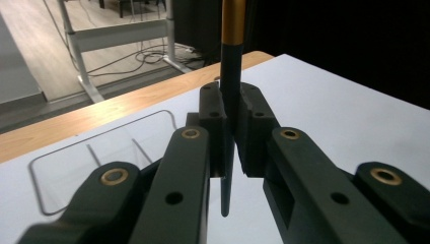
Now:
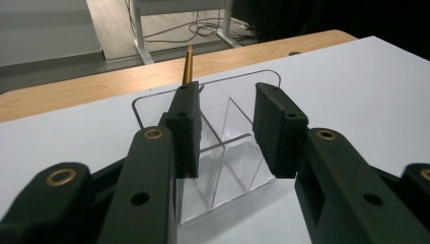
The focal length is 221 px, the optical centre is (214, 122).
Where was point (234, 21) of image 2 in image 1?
[180, 46]
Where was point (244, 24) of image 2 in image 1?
[190, 48]
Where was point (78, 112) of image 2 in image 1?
out of view
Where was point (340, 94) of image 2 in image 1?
hidden
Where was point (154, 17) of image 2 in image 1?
[98, 51]
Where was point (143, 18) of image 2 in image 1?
[86, 54]
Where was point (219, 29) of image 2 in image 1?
[165, 56]
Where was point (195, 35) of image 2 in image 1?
[142, 63]
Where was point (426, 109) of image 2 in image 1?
[321, 112]
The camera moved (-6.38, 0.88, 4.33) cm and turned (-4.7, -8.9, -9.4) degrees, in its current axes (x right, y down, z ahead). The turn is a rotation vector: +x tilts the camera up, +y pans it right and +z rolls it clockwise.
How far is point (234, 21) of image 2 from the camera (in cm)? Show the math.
Same point in image 1: (180, 46)
Lens distortion: small
Corrected for the turn = (180, 46) rotated by (4.7, 8.9, 9.4) degrees = (229, 24)
Shift in x = 229 − 234 = -5 px, too small to triangulate
Depth ≈ 233.7 cm
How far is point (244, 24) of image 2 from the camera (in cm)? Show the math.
Same point in image 1: (190, 48)
Lens distortion: small
Corrected for the turn = (190, 48) rotated by (4.7, 8.9, 9.4) degrees = (238, 27)
Shift in x = 238 − 244 = -6 px, too small to triangulate
Depth ≈ 224.4 cm
